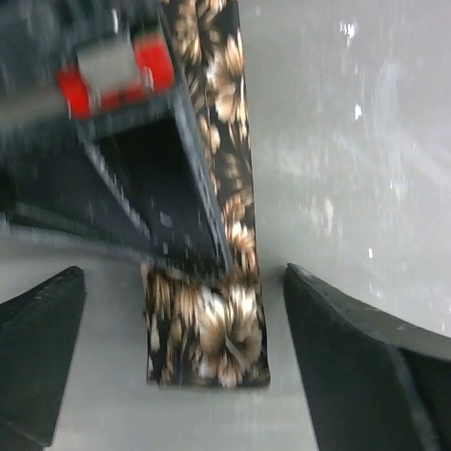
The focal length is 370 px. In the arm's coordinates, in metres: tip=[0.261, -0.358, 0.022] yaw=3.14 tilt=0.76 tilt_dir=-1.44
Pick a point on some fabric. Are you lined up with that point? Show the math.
Fabric: pixel (206, 331)
Spot straight below the gripper: (182, 275)
Gap right in the image ≈ 0.011 m
Gap up in the image ≈ -0.014 m
Image right, in the arm's axes = (cos(yaw), sin(yaw)) = (cos(3.14), sin(3.14)) = (-1.000, 0.002)
Image up, in the arm's axes = (-sin(yaw), cos(yaw)) = (-0.002, -1.000)
Move = gap right * image right + gap up * image up = 0.011 * (-1.000, 0.002) + (-0.014) * (-0.002, -1.000) = (-0.011, 0.014) m
Target = tip + move = (0.261, -0.358) + (-0.011, 0.014) = (0.250, -0.344) m
Length of the move = sqrt((-0.011)^2 + 0.014^2) = 0.018 m
Lined up (within 0.02 m)? 0.018 < 0.02, so yes
